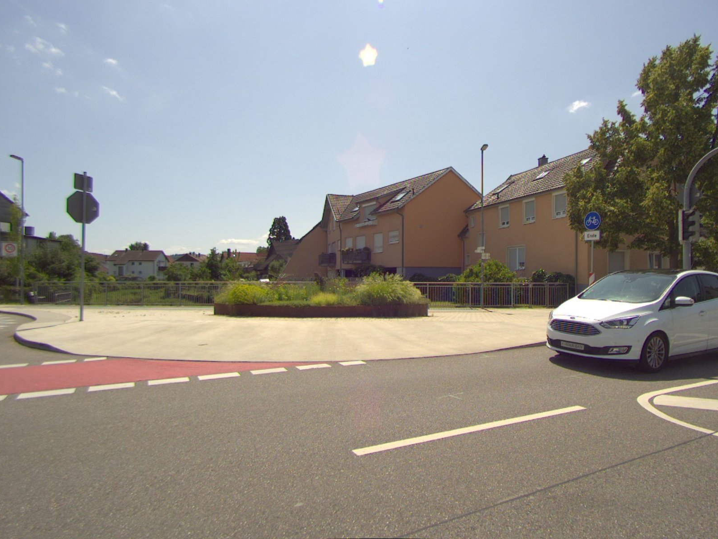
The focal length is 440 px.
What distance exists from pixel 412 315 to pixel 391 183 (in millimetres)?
29466

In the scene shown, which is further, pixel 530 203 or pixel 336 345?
pixel 530 203

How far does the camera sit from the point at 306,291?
48.2 ft

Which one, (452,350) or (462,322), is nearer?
(452,350)

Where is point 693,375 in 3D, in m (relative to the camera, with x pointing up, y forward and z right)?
(-1.52, 6.31, 4.98)

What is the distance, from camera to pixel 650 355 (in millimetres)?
6795

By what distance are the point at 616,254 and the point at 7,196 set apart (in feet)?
145

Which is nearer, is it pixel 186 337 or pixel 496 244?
pixel 186 337

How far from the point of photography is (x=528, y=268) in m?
27.9

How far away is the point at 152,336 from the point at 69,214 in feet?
21.0

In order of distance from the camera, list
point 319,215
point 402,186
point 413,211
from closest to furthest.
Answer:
point 413,211 → point 402,186 → point 319,215

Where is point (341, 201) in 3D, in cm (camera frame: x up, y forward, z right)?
(674, 4568, -172)

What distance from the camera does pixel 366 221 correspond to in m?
38.5

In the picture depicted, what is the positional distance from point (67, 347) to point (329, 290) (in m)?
7.36

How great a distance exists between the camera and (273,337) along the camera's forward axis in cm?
936

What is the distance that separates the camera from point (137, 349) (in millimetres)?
8136

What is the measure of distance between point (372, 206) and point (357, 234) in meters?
3.73

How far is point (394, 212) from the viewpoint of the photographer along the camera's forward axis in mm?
35479

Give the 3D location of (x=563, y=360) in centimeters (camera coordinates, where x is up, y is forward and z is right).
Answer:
(-149, 734, 348)

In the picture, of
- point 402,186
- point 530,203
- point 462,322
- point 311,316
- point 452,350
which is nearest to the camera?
point 452,350

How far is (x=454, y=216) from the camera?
3557 centimetres

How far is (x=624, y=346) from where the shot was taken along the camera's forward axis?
691cm

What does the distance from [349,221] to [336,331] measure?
32.0 m
